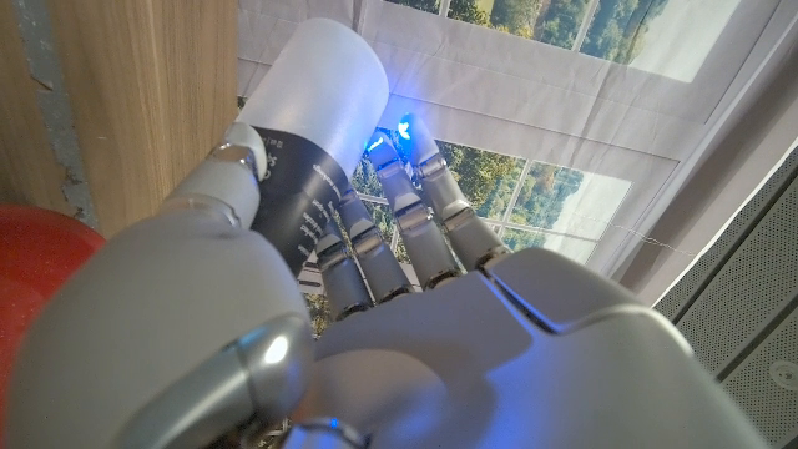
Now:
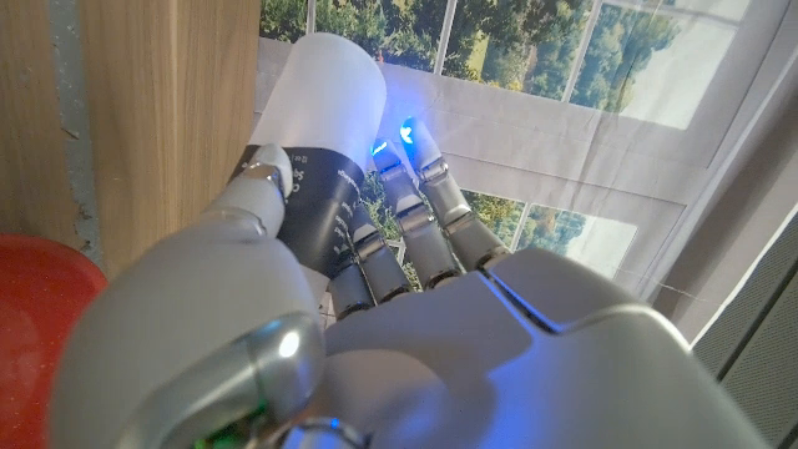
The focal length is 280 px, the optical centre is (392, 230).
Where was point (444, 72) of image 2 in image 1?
[450, 15]
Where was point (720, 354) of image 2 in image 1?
[681, 297]
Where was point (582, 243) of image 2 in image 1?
[578, 200]
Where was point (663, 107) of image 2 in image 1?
[673, 59]
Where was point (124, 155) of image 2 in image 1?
[105, 109]
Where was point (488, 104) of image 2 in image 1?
[495, 52]
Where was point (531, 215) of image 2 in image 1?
[531, 172]
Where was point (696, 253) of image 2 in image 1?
[681, 208]
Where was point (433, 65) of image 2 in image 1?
[438, 5]
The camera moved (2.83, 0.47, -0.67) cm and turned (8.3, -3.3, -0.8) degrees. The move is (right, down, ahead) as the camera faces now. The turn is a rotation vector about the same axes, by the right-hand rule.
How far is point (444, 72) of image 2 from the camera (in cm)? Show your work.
In image 1: (450, 15)
Lens distortion: small, but non-square pixels can throw off triangulation
Estimated depth ≈ 41.8 cm
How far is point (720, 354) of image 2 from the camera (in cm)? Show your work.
In image 1: (681, 297)
Lens distortion: small, but non-square pixels can throw off triangulation
Estimated depth ≈ 96.2 cm
